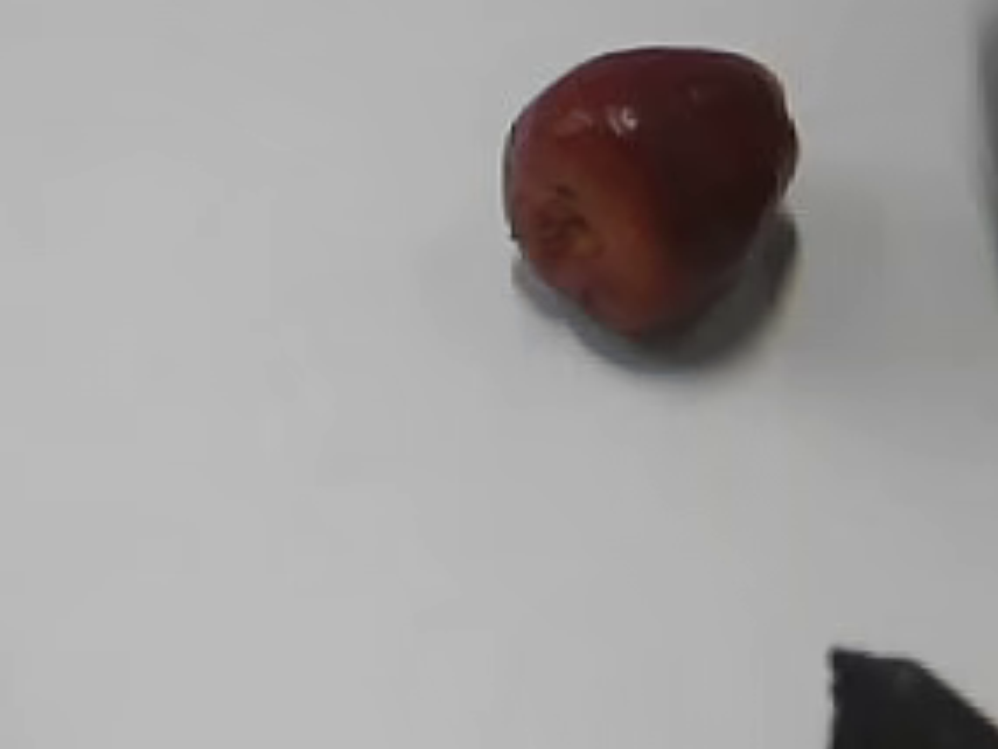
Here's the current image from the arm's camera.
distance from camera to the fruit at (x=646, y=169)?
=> 42.3 cm
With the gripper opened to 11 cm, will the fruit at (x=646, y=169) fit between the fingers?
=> Yes
